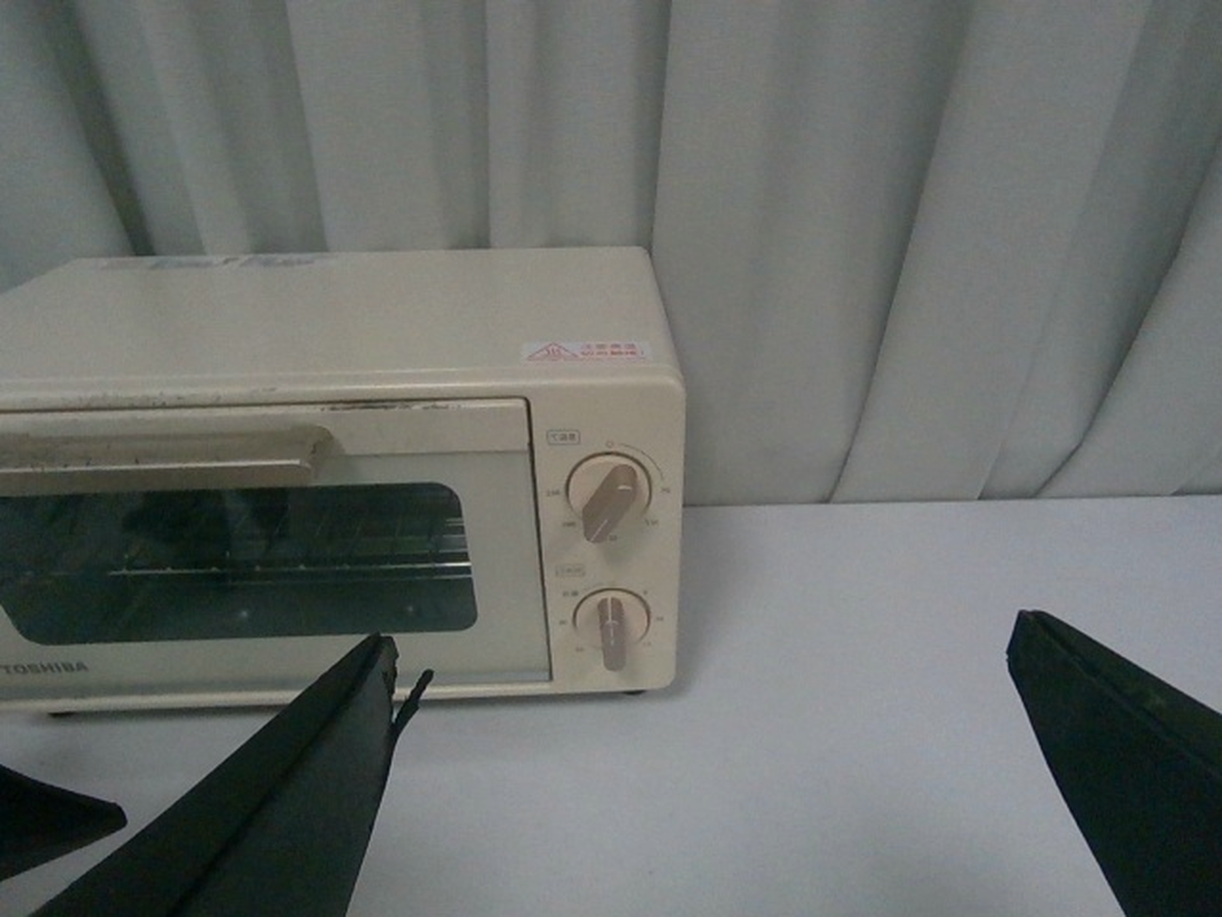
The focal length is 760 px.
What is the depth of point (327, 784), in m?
0.080
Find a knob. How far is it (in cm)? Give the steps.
Position in the image: (611, 501)
Edge pixels: (577, 512), (640, 468)
Apparent size = √((640 - 577)² + (512 - 468)²) = 77 px
True size ≈ 3.4 cm
Depth = focal length × true size / apparent size = 760 × 3.4 / 77 = 33.6 cm
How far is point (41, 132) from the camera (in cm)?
41.8
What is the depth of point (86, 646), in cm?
37.2
